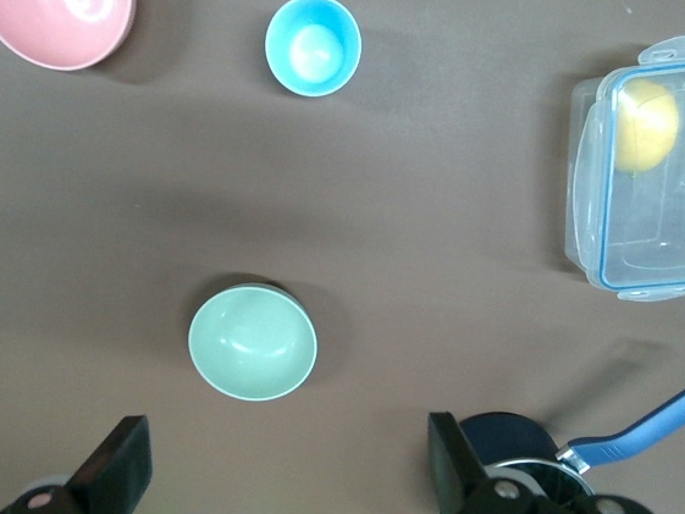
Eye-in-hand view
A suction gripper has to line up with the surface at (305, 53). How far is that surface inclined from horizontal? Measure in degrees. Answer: 1 degree.
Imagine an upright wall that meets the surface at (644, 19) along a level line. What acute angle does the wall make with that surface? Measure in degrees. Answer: 90 degrees.
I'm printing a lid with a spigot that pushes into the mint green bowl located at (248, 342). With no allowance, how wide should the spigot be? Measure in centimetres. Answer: 12.8 centimetres.
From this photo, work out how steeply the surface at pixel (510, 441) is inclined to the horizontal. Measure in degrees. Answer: 85 degrees.
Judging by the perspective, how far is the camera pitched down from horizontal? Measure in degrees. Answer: 70 degrees.
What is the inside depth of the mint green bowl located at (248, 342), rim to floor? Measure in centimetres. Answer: 3.9 centimetres.
